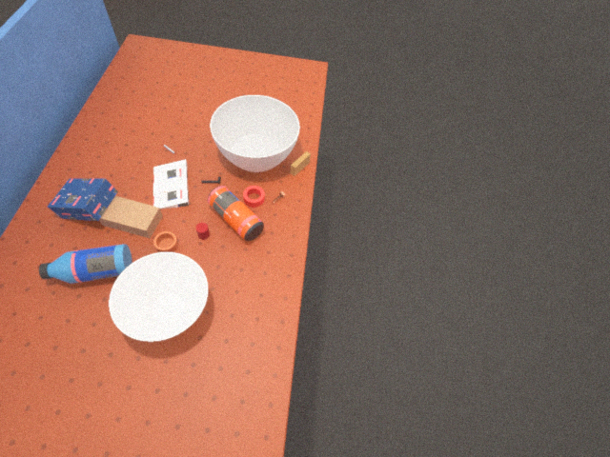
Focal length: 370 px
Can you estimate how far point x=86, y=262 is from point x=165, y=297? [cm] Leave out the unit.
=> 15.4
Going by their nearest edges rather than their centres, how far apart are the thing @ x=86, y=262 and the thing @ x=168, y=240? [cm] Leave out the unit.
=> 4.7
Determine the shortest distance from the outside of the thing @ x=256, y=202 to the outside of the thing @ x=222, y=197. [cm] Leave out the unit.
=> 1.7
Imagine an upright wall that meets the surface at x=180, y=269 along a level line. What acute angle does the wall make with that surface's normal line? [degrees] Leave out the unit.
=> 55
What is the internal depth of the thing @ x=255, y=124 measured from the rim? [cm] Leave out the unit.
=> 9.0
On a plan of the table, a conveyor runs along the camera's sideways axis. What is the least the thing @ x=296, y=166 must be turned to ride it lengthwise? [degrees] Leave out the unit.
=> 52
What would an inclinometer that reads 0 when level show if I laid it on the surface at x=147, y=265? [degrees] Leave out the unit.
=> 59
